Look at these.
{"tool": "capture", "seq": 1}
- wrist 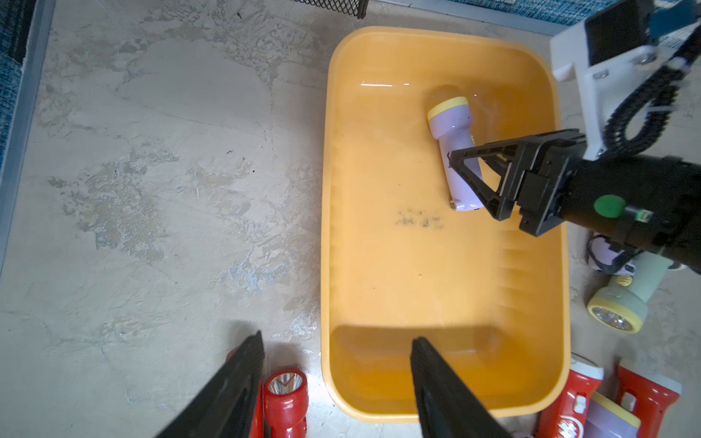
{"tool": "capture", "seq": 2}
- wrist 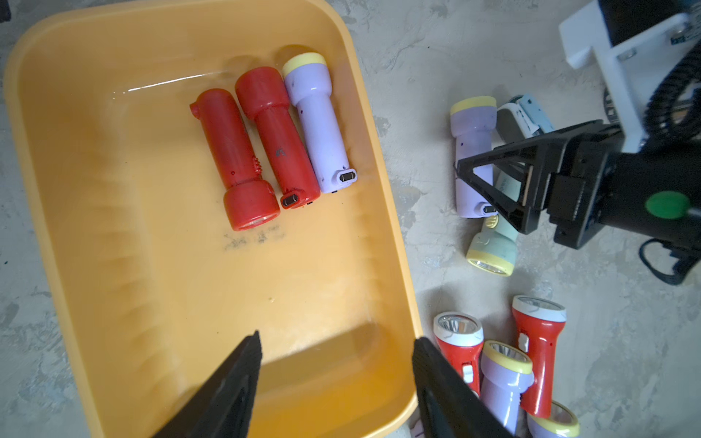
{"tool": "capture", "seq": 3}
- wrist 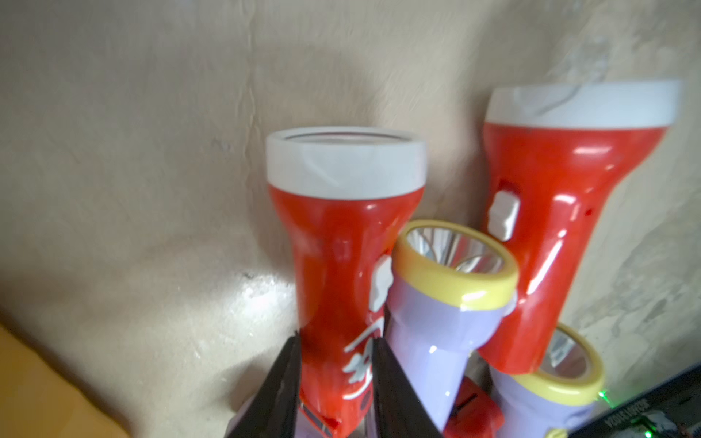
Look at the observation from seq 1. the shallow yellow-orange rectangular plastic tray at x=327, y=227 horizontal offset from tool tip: left: 12 mm
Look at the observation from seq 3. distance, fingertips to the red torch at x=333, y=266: 42 mm
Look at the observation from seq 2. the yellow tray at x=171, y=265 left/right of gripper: left
